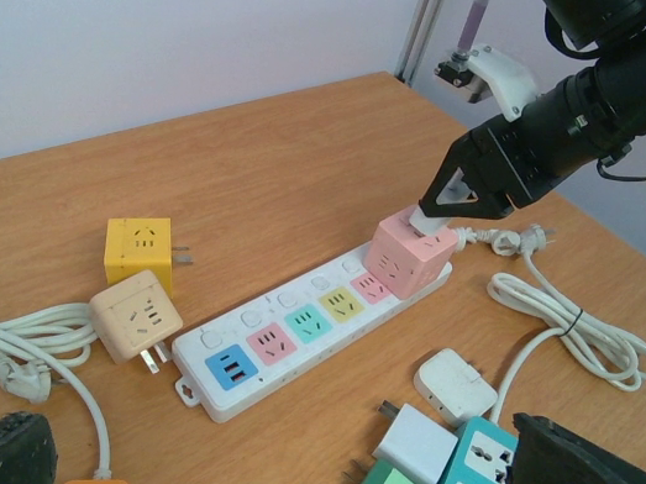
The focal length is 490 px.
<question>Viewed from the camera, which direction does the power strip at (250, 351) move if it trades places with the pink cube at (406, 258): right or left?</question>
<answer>Right</answer>
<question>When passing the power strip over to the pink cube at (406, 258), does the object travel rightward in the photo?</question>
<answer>Yes</answer>
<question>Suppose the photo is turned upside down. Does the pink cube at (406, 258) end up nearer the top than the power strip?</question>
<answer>No</answer>
